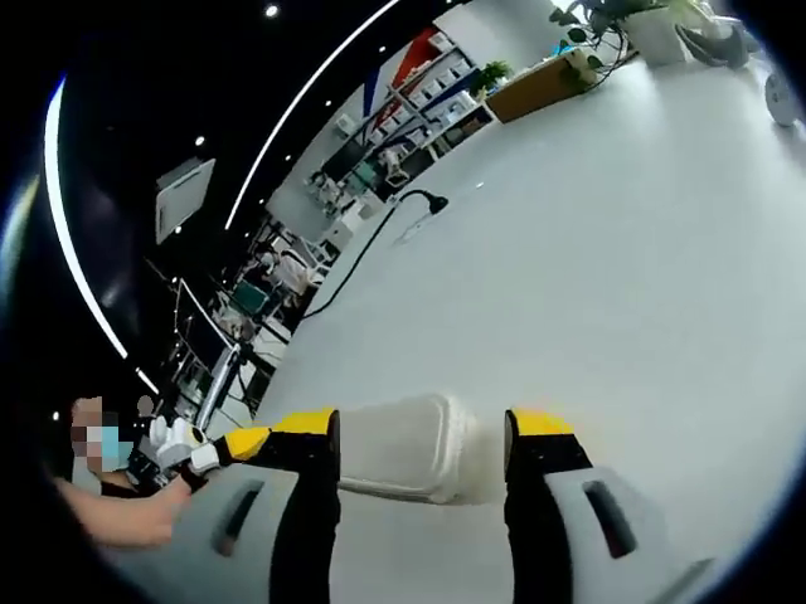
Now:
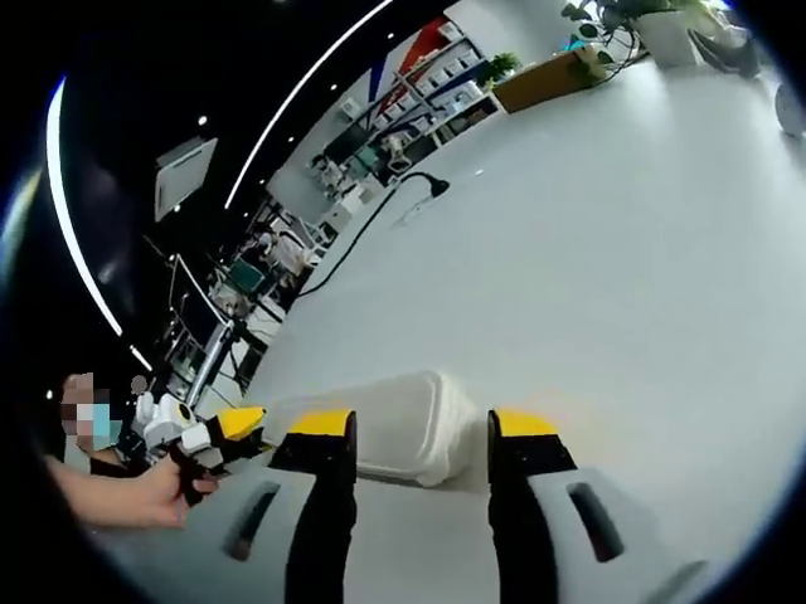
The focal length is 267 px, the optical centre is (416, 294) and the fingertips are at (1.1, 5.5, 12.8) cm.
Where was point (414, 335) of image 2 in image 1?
[421, 354]
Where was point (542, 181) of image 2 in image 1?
[540, 193]
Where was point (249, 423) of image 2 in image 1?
[256, 442]
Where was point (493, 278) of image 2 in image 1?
[495, 293]
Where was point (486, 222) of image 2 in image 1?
[487, 236]
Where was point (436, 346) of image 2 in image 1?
[441, 364]
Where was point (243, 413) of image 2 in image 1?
[250, 432]
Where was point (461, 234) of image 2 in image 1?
[463, 250]
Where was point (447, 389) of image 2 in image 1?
[455, 411]
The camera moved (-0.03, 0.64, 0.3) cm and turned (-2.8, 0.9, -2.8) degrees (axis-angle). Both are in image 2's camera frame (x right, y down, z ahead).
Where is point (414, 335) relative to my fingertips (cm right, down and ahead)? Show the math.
Same point in image 1: (421, 354)
Lens distortion: small
With the camera's turn undone = (421, 354) rotated by (2.8, -0.9, 2.8) degrees = (414, 340)
Disparity in y = 340 − 335 = 5 px, too small to triangulate
Depth ≈ 22.2 cm
Right of the camera = (x − centre x) × depth ÷ focal length = (414 − 416) × 22.2 ÷ 267 = -0.2 cm
Down from the camera = (y − centre y) × depth ÷ focal length = (335 − 294) × 22.2 ÷ 267 = 3.4 cm
From the fingertips = (right, down, depth) − fingertips = (-0.2, 3.4, 22.2) − (1.1, 5.5, 12.8) = (-1.3, -2.1, 9.4) cm
Between the fingers? no
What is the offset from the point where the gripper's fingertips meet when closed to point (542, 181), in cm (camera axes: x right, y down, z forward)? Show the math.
Same point in image 1: (540, 193)
Lens distortion: too large to triangulate
Depth ≈ 24.5 cm
Right of the camera ≈ 13.4 cm
Down from the camera ≈ -12.0 cm
From the fingertips = (right, down, depth) − fingertips = (13.4, -12.0, 24.5) − (1.1, 5.5, 12.8) = (12.3, -17.5, 11.7) cm
Between the fingers? no
